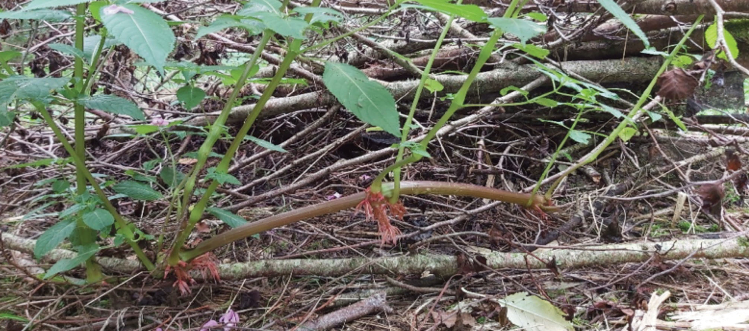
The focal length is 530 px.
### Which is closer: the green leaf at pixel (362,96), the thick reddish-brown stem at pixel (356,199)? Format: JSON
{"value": "green leaf"}

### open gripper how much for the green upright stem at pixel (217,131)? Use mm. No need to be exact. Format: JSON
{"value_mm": 10}

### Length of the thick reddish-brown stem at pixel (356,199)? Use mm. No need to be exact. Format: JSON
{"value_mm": 424}

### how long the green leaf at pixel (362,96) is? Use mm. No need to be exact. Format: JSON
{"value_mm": 88}

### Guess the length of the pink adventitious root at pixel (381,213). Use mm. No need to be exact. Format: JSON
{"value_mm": 71}

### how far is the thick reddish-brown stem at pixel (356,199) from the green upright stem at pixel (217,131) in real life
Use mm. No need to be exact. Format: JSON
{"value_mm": 172}

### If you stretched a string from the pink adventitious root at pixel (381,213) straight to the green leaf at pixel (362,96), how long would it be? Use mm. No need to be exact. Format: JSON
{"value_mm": 182}

